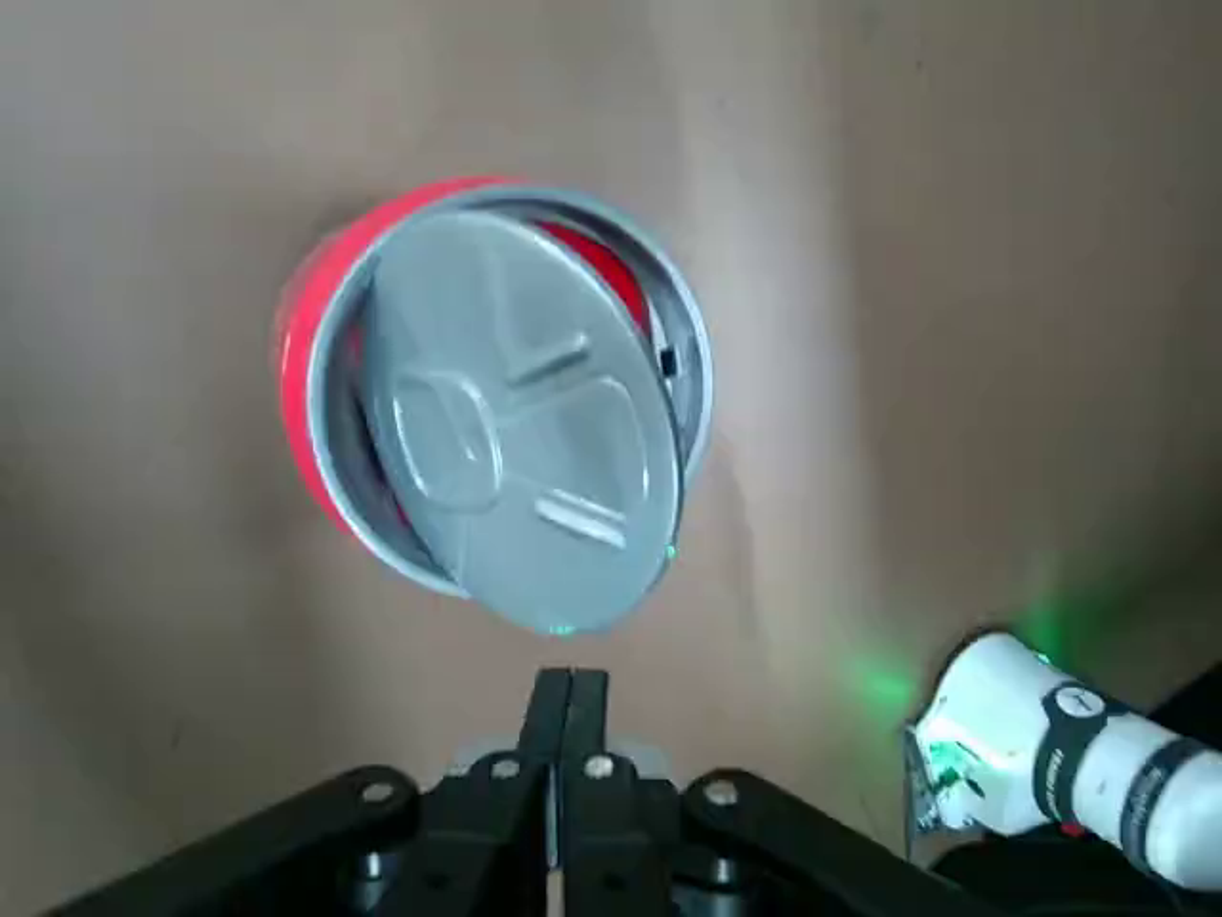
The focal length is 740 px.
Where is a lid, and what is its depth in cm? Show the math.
Location: (520, 405)
Endpoints: (448, 210), (593, 627)
Size in the image = √((593 - 448)² + (627 - 210)²) = 441 px
Physical size ≈ 15.1 cm
Depth = focal length × physical size / size in the image = 740 × 15.1 / 441 = 25.3 cm
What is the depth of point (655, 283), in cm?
31.6
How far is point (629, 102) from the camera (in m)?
0.49
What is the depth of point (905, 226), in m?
0.61
